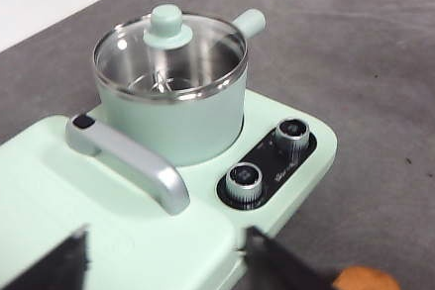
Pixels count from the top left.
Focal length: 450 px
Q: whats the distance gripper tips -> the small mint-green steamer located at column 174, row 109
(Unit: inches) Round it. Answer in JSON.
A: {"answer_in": 11}
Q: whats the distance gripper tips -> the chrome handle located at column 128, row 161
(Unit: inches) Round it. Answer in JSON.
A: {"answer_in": 10}
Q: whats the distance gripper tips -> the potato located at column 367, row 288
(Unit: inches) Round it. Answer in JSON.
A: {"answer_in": 13}
